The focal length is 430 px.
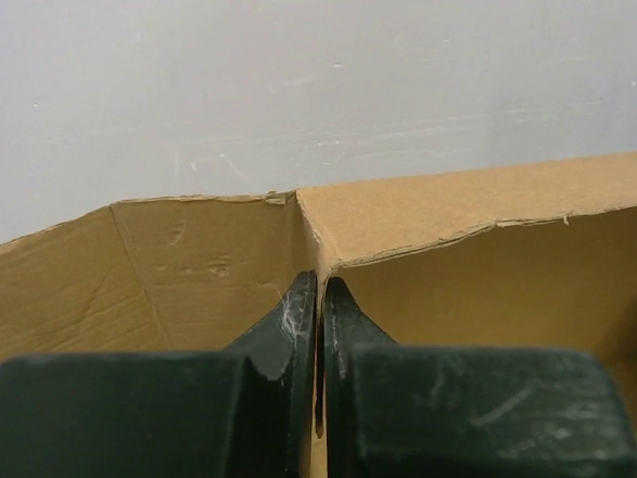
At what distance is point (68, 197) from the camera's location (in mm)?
371

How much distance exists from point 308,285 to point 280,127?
278 mm

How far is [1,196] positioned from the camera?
35.7 cm

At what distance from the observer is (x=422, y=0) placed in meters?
0.345

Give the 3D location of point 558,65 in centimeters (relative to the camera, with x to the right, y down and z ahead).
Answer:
(23.7, -17.1, 41.0)

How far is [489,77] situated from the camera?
401mm

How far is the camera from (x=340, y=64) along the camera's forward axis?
0.361 meters

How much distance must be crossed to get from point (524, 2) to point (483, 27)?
0.041 meters

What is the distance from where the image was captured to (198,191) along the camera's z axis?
397 millimetres

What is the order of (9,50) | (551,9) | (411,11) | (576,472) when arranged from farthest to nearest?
(551,9) → (411,11) → (9,50) → (576,472)

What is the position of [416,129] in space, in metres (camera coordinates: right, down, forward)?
(0.096, -0.107, 0.414)

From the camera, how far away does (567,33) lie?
1.284 ft

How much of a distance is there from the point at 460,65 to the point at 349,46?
0.360 ft

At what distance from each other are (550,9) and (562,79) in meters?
0.075

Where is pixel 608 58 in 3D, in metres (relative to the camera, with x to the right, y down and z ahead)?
(0.292, -0.182, 0.418)

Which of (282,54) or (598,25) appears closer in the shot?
(282,54)

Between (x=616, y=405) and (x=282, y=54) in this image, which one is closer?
(x=616, y=405)

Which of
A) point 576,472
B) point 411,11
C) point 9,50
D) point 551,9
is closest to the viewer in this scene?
point 576,472

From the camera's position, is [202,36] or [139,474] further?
[202,36]

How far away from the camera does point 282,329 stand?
0.095m

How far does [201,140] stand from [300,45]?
11.7 cm

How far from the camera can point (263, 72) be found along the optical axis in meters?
0.350

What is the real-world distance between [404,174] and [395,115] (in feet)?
0.217
